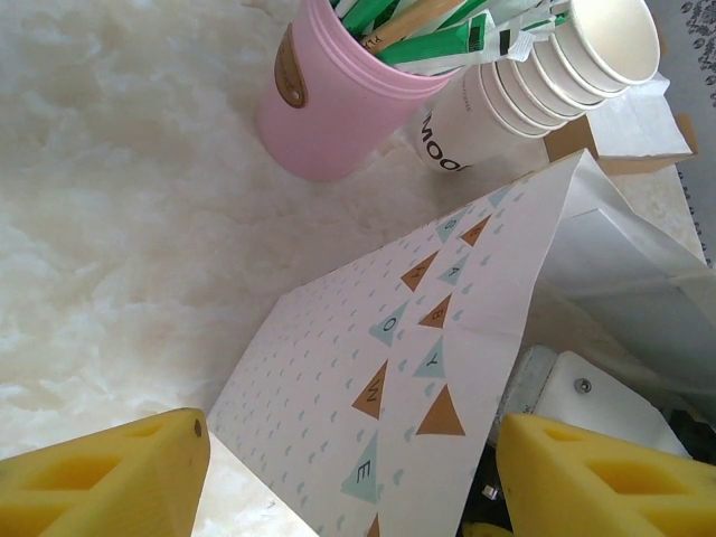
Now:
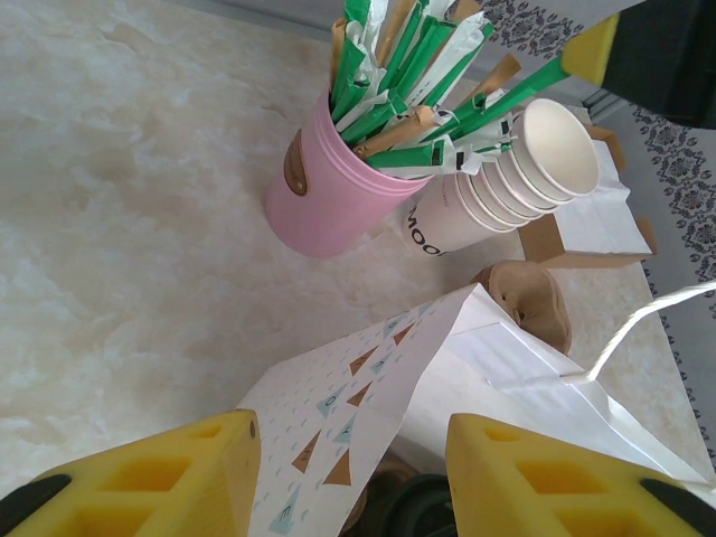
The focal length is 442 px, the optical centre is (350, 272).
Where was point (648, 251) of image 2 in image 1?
[688, 150]
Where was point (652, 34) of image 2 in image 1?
moved
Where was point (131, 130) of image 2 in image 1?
[87, 41]
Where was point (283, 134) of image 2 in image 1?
[270, 37]
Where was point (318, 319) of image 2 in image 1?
[328, 251]
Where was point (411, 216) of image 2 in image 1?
[425, 127]
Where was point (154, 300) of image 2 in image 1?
[143, 243]
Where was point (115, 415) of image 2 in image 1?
[116, 373]
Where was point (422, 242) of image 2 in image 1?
[439, 156]
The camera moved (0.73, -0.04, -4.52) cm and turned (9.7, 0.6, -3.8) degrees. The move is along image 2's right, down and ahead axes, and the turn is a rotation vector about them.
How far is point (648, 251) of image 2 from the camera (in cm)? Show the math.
In image 1: (688, 150)
Lens distortion: small
With the camera's turn undone = (688, 150) rotated by (-9.7, -0.6, 3.8) degrees = (676, 250)
Shift in x = 676 - 648 = 28 px
Pixels from centre = 676 - 350 = 326 px
Depth = (focal length · move right - pixels from centre · move ahead) / shift = (442 · 0.73 - 326 · (-4.52)) / 28 = (322.66 - (-1473.52)) / 28 = 1796.18 / 28 = 64.1 cm
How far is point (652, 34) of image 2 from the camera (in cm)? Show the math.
In image 1: it moved, so can't triangulate
Estimated depth ≈ 21.2 cm
